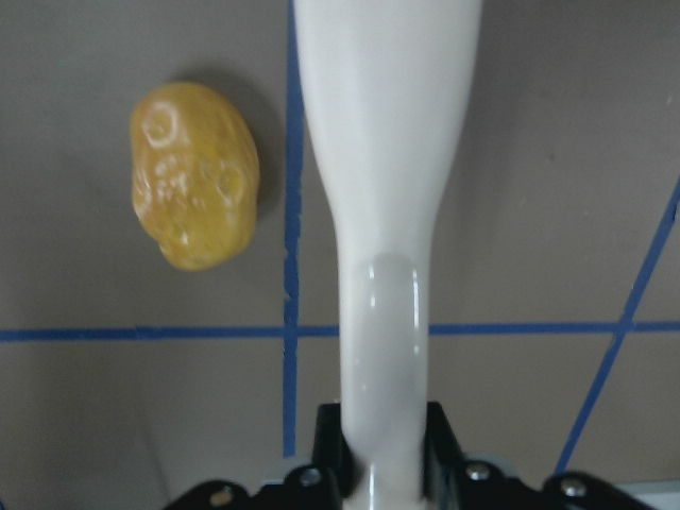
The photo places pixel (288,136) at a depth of 274 millimeters.
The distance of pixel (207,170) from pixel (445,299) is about 185 millimeters.
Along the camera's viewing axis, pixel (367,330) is 126 millimeters out.
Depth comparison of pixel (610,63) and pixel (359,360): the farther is pixel (610,63).
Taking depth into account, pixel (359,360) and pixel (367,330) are 9 millimeters apart.
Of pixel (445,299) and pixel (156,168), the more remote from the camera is pixel (445,299).
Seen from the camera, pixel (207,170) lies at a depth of 232 millimeters.
